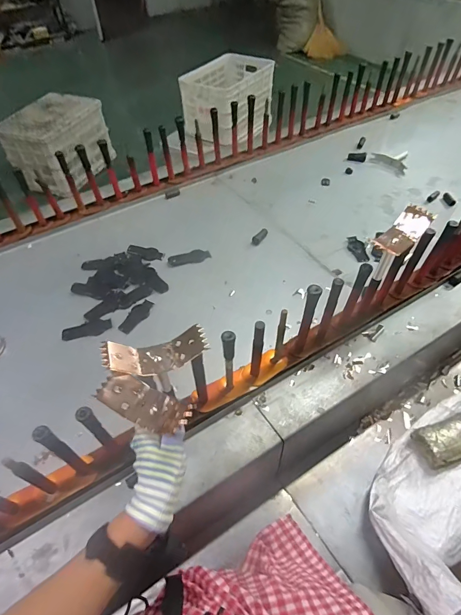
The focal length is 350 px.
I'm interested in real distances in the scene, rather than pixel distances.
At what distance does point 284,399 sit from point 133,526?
12.84 inches

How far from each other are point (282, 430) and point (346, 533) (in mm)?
250

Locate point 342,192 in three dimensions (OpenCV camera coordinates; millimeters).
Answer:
(306, -307, 1007)

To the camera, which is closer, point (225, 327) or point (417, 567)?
point (417, 567)

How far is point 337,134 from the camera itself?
1.184 m

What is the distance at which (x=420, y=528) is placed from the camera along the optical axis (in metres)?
0.584

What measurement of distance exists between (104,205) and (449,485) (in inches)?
39.80

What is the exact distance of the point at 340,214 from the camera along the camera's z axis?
940 millimetres

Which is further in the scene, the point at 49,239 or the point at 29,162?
the point at 29,162

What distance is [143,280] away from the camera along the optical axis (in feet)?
2.528

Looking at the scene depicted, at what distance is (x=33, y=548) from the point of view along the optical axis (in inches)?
16.99

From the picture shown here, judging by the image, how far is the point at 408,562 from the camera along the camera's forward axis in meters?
0.482

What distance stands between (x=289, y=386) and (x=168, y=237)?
1.584 ft

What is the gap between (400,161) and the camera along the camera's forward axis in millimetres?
1095

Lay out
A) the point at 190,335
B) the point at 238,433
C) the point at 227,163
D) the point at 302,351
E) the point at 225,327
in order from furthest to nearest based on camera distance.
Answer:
the point at 227,163, the point at 225,327, the point at 302,351, the point at 238,433, the point at 190,335

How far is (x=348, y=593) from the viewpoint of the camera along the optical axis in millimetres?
480

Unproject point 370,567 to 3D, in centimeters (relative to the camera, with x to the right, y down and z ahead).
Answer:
(24.3, 45.1, 54.6)

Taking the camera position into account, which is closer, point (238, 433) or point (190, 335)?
point (190, 335)

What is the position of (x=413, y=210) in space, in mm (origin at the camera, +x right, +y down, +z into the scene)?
(287, -147, 574)

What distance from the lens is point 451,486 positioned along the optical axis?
2.053ft

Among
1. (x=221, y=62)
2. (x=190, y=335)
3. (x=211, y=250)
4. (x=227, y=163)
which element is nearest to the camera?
(x=190, y=335)

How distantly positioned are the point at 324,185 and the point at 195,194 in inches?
14.24

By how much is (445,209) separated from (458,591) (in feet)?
2.764
